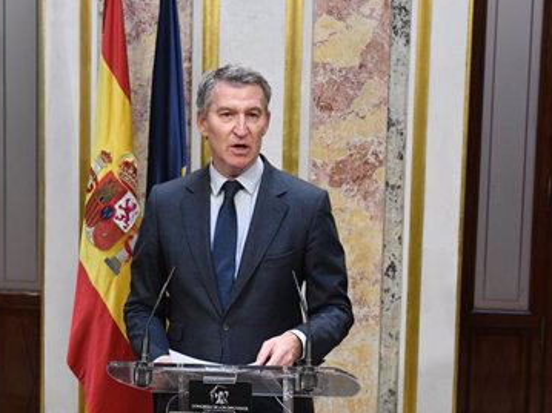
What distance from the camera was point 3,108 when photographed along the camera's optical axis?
4.13 m

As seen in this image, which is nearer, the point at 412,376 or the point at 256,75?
the point at 256,75

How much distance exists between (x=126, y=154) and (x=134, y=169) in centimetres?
6

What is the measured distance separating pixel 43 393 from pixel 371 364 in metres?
1.20

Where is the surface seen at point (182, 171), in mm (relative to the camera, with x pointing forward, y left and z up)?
(3407, 310, 117)

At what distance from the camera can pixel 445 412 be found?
370 cm

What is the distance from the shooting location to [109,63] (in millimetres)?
3454

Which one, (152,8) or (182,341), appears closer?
(182,341)

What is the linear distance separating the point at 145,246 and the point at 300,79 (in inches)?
52.1

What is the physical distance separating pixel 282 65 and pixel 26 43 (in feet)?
3.72

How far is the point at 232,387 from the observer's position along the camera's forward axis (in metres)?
1.92

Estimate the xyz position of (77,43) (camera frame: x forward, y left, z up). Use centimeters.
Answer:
(367, 70, 58)

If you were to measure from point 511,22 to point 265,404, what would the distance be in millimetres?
2462

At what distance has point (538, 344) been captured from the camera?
4045 millimetres

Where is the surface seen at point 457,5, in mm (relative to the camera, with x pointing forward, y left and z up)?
(3633, -629, 698)

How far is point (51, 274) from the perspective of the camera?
3.72 metres

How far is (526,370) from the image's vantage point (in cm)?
405

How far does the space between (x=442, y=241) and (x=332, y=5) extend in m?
0.91

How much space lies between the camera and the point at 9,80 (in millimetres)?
4128

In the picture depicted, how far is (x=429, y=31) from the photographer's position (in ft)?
11.9

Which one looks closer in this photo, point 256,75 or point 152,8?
point 256,75
